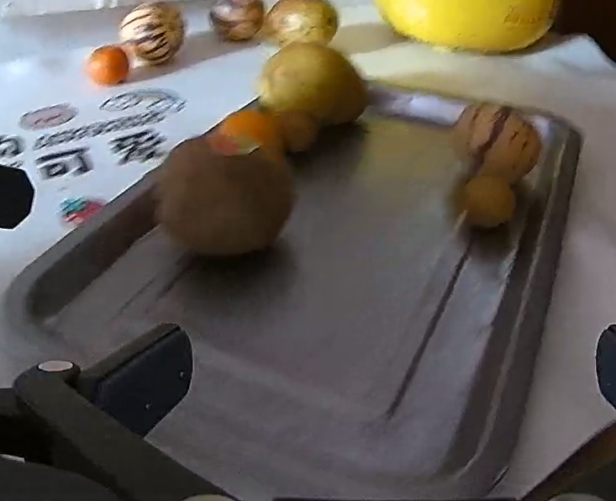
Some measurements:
- shallower of the metal tray @ (429, 356) and pixel (426, 25): The metal tray @ (429, 356)
- spatial distance pixel (67, 435) to the metal tray @ (429, 356): 7 in
- pixel (229, 226) depth estimate: 11 in
- depth order pixel (438, 348) vs pixel (32, 229) - farther: Pixel (32, 229)
